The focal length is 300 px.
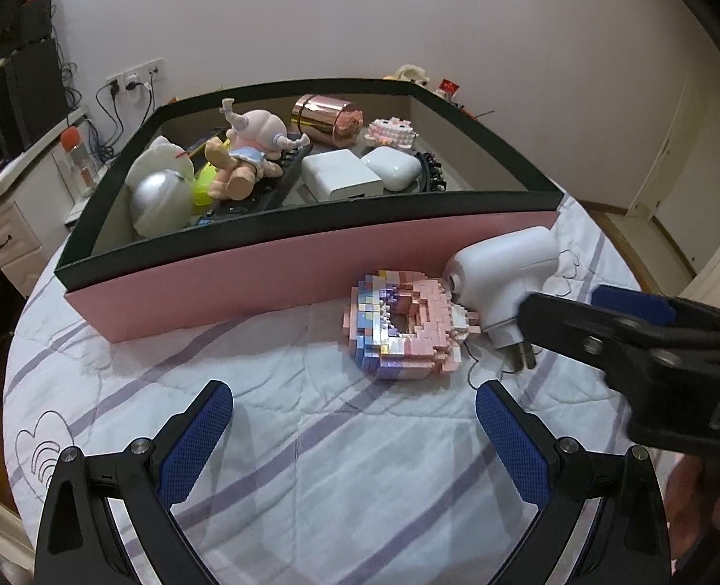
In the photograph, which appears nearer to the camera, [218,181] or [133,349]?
[133,349]

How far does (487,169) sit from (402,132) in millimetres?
80

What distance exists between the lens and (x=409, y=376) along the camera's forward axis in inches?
4.96

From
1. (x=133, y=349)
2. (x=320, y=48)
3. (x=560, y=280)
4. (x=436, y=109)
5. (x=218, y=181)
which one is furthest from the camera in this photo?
(x=320, y=48)

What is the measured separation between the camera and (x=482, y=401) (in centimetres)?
10.6

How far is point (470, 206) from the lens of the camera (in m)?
0.131

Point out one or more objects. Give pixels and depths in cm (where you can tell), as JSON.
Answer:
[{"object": "white charger", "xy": [342, 176], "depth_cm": 18.0}, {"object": "white plug adapter", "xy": [502, 276], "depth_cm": 12.6}, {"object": "pink box", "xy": [311, 265], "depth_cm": 12.8}, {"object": "doll", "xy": [247, 152], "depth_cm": 15.4}, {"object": "pastel brick-built donut", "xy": [404, 324]}, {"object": "striped white quilt", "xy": [286, 462], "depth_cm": 10.3}]

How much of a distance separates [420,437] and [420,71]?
989mm

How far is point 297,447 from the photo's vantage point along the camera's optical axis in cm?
10.7

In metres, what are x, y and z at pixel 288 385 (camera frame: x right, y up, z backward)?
(-0.032, -0.041, -0.123)

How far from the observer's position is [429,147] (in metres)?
0.270

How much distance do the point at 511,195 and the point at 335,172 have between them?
0.110 metres

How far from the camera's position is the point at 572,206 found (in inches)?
9.96

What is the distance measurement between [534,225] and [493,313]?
0.232 feet

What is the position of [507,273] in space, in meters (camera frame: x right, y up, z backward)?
(0.069, 0.009, -0.126)

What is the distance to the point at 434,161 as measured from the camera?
0.745ft

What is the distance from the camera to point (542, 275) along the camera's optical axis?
0.127 metres

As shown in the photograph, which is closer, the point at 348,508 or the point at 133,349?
the point at 348,508
